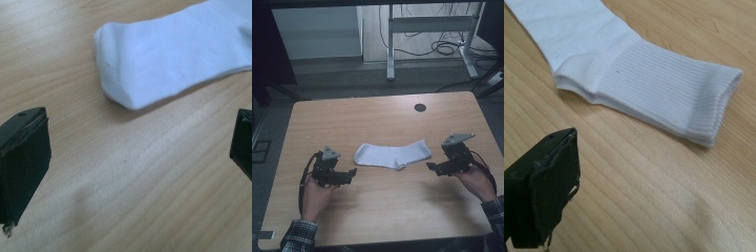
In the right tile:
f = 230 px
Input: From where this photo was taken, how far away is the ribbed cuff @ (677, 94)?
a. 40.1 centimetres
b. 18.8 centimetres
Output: b.
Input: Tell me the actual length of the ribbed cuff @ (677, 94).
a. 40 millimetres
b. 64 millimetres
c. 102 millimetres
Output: c.
